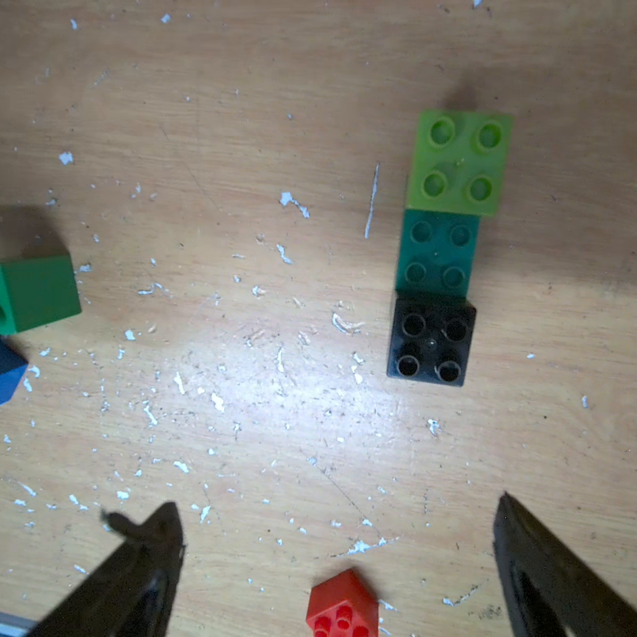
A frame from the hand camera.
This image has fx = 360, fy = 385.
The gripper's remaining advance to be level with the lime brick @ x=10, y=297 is 89 millimeters.
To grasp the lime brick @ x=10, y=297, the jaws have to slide left.
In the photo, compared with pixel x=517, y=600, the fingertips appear higher.
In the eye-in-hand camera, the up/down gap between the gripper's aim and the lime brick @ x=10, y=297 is 20 millimeters up.
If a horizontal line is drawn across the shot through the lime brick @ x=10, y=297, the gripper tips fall below it.
